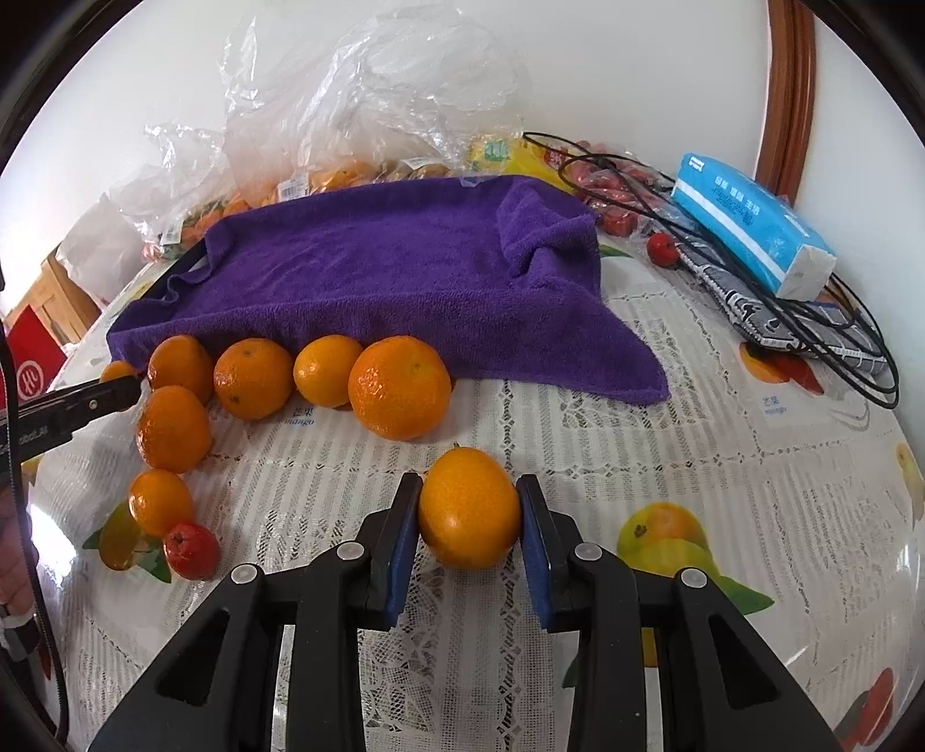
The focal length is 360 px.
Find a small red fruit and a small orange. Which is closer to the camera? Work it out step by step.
Small red fruit: pixel (662, 249), depth ≈ 23.0 cm
Small orange: pixel (469, 509), depth ≈ 9.2 cm
Comparison: 9.2 < 23.0
Closer to the camera: small orange
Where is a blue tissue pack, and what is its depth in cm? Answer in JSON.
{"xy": [752, 232], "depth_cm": 19.2}
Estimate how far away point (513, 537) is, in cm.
9.4
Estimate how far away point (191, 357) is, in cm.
14.7
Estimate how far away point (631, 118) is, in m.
0.33
